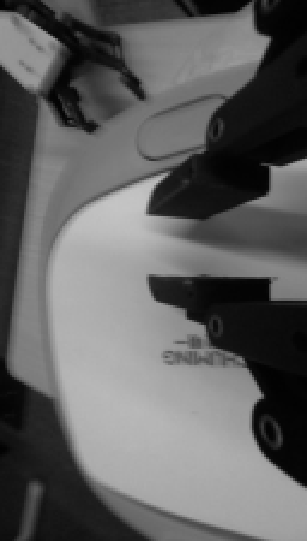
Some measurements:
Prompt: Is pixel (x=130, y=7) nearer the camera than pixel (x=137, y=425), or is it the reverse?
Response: pixel (x=137, y=425)

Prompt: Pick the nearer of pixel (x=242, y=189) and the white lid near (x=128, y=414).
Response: pixel (x=242, y=189)

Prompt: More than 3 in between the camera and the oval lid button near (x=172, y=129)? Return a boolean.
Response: true

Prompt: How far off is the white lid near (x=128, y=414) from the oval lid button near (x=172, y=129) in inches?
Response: 5.0

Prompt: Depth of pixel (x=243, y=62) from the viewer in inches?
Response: 4.5

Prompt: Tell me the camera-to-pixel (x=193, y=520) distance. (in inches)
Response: 4.8

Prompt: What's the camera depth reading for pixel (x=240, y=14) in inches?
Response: 4.8

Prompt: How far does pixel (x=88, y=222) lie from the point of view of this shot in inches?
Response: 5.5

